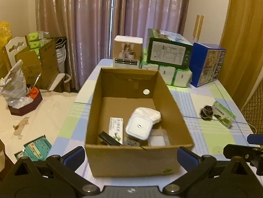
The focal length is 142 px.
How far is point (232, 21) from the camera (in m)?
0.583
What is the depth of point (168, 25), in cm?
137.5
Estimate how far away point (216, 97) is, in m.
0.661
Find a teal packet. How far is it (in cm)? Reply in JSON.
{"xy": [35, 149], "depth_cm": 59.5}
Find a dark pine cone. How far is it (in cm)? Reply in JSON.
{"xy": [206, 113], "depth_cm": 51.1}
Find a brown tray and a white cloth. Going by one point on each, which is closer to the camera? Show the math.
Brown tray: pixel (26, 106), depth ≈ 80.3 cm
White cloth: pixel (150, 114), depth ≈ 44.5 cm
Compare the depths: 44.5 < 80.3
Answer: white cloth
